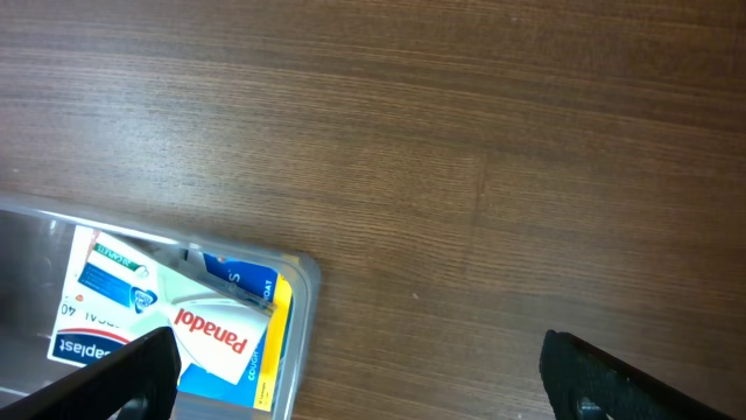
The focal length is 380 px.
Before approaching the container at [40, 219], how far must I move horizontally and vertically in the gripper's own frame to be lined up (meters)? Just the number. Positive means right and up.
[-0.274, -0.066]
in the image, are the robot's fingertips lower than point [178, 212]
yes
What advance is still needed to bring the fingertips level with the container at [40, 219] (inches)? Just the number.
8.0
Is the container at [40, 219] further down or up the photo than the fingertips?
up
